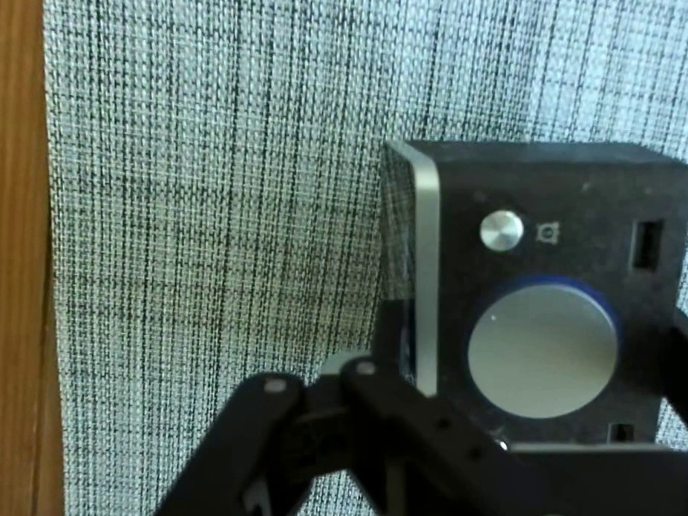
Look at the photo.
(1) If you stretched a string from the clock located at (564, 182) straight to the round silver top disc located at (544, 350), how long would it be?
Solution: around 4.4 centimetres
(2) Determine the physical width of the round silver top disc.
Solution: around 3.8 centimetres
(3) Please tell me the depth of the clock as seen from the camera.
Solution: around 13.3 centimetres
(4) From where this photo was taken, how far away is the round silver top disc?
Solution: around 14.3 centimetres
